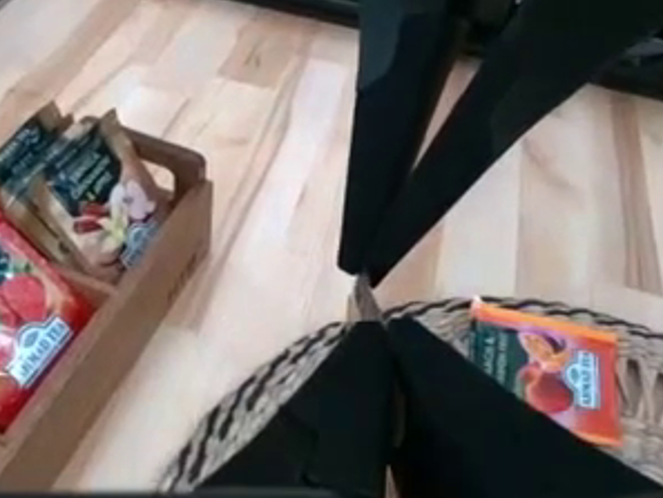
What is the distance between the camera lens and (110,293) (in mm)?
302

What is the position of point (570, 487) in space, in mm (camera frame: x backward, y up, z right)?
(-60, -20, 19)

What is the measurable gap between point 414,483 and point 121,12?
1.726 ft

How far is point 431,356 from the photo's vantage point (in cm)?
9.1

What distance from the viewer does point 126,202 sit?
33.8cm

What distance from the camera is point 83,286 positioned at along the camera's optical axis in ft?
1.002

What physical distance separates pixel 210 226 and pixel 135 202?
4.6cm

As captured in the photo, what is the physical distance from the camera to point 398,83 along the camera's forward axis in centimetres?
12.5

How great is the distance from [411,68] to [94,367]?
0.711 ft

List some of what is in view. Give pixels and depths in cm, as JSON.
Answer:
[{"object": "wooden divided tray", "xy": [130, 284], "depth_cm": 30.7}]

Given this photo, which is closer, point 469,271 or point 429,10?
point 429,10

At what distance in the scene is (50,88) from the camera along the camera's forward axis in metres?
0.467

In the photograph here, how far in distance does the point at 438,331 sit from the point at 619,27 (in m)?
0.272

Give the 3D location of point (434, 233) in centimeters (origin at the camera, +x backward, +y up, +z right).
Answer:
(-42.0, 0.9, 5.9)

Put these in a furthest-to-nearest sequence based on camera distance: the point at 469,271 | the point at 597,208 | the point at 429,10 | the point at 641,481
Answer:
the point at 597,208 > the point at 469,271 > the point at 429,10 > the point at 641,481

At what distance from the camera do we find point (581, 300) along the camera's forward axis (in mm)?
399

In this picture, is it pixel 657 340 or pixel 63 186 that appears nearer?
pixel 63 186

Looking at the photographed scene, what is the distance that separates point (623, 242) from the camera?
43.6 centimetres
